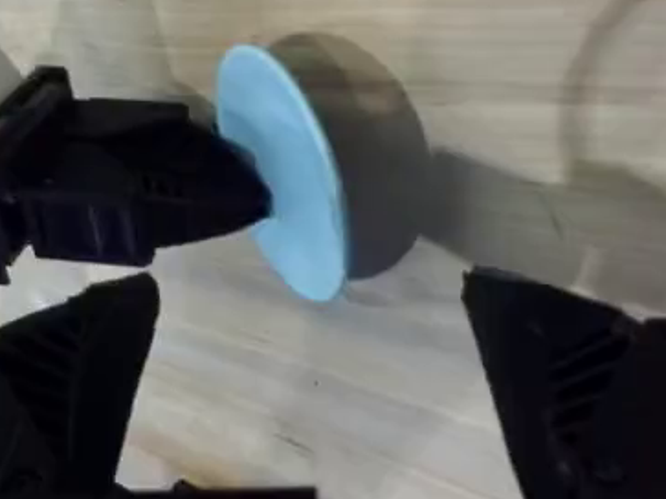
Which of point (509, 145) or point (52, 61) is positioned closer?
point (509, 145)

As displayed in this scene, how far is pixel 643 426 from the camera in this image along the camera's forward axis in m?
0.12

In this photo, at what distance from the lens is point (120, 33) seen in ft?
1.18

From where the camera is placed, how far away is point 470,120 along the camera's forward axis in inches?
10.30

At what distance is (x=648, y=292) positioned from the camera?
0.800ft

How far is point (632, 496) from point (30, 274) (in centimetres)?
48.9

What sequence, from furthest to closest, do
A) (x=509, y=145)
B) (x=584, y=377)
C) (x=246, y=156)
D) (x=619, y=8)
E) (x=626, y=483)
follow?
1. (x=246, y=156)
2. (x=509, y=145)
3. (x=619, y=8)
4. (x=584, y=377)
5. (x=626, y=483)

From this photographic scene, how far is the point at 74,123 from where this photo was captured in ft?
1.02

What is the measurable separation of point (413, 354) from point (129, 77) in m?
0.22

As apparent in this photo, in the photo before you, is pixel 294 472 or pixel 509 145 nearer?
pixel 509 145

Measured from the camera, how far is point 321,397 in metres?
0.36

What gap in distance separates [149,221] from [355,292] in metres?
0.10

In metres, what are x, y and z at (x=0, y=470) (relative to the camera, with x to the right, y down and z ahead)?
(-0.054, 0.036, 0.107)

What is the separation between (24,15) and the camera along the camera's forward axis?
0.41 metres

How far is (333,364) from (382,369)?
30mm

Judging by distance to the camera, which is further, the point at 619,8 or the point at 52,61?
the point at 52,61

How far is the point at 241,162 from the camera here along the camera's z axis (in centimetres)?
32.0

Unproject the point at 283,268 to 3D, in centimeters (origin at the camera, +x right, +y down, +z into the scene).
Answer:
(-2.4, 0.9, 32.7)

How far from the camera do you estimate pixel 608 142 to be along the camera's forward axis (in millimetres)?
235

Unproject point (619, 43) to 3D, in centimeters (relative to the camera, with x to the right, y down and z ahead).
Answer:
(9.4, -6.8, 22.3)

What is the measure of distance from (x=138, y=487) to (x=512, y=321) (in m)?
0.44

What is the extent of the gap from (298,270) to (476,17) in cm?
13.4

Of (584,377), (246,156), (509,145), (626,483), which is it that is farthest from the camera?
(246,156)
